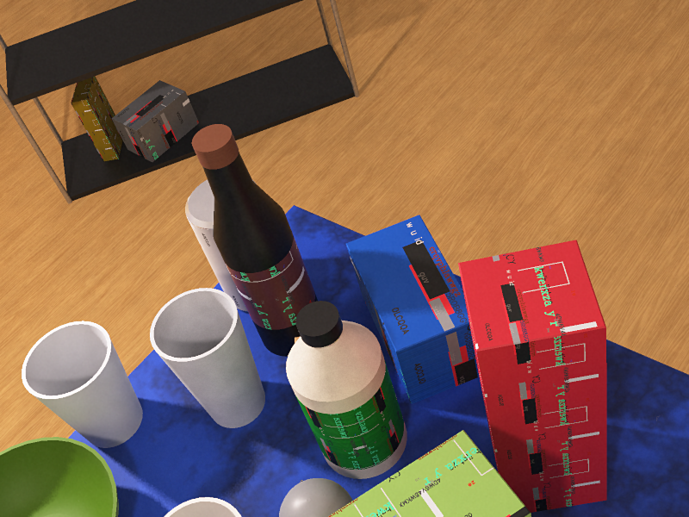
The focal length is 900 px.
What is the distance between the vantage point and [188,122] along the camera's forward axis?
2.014 meters

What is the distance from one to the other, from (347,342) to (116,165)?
1.502 m

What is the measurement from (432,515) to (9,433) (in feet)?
4.181

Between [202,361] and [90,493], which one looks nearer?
[202,361]

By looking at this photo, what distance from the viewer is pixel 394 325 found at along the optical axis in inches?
27.44

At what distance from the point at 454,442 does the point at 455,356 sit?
7.67 inches

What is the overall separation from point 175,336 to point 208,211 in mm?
111

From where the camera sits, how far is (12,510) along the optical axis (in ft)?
2.423

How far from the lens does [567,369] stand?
0.522 metres

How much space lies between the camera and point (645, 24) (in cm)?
194.8

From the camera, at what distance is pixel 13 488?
74.2cm

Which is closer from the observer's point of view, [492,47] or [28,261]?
[28,261]

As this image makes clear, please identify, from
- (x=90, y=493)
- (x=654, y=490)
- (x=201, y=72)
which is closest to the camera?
(x=654, y=490)

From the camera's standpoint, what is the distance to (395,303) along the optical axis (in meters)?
0.711

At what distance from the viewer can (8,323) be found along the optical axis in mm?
1763

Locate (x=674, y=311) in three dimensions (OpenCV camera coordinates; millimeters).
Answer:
(533, 86, 1451)

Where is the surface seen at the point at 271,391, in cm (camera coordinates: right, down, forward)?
(-6.3, 11.5, 77.4)
